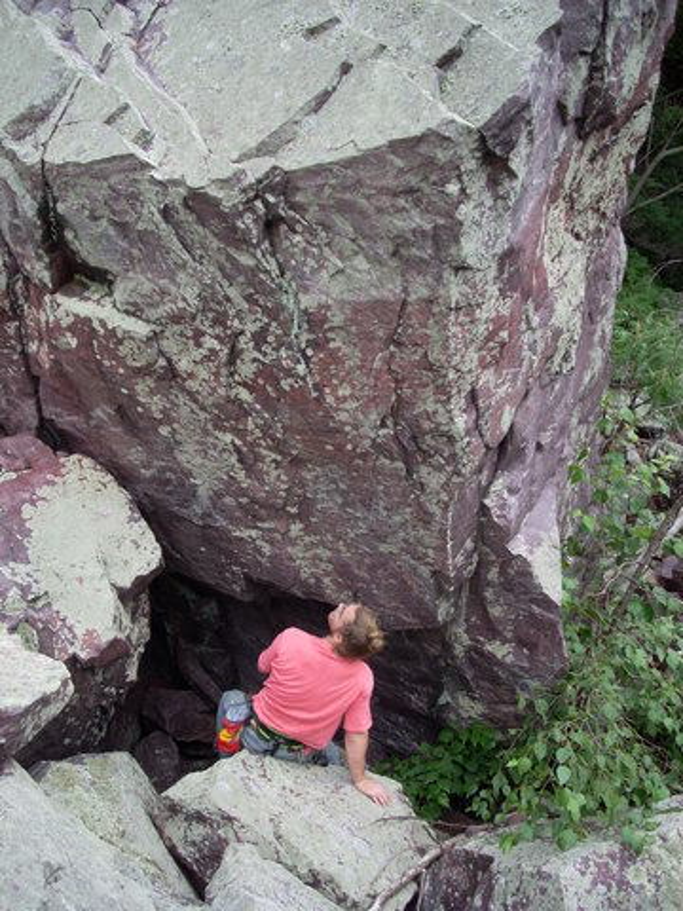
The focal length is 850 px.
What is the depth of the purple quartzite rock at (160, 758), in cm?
439.5
